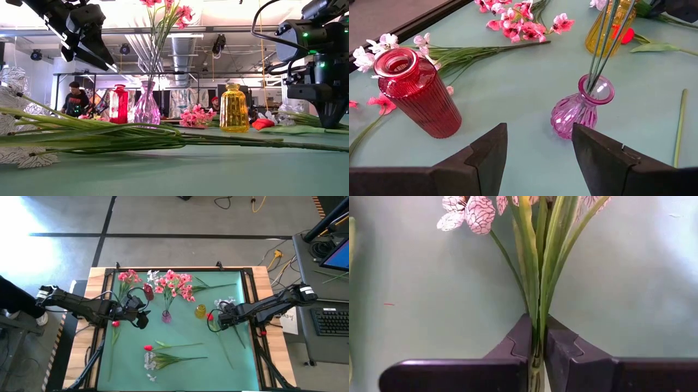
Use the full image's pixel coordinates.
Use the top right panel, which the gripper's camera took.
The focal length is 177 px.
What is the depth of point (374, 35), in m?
1.532
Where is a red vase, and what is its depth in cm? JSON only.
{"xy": [415, 89], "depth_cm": 16.2}
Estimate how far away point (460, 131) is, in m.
0.258
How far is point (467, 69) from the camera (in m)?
0.314
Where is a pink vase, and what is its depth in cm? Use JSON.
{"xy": [583, 106], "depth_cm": 19.4}
